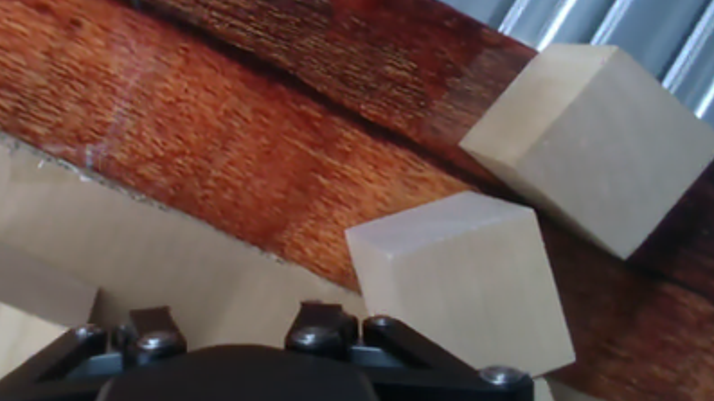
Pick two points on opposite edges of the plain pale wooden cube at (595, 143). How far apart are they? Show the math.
Real size ≈ 7.8 cm
Opposite edges: (517, 78), (669, 206)
Apparent size = √((669 − 517)² + (206 − 78)²) = 199 px
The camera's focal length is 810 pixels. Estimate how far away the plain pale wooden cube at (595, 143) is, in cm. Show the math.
Distance from the camera = focal length × real size / apparent size = 810 × 7.8 / 199 = 31.7 cm
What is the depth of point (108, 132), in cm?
34.6
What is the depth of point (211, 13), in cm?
34.6
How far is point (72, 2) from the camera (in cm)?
34.0
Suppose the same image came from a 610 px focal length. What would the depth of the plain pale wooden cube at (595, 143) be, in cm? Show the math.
Distance from the camera = focal length × real size / apparent size = 610 × 7.8 / 199 = 23.9 cm
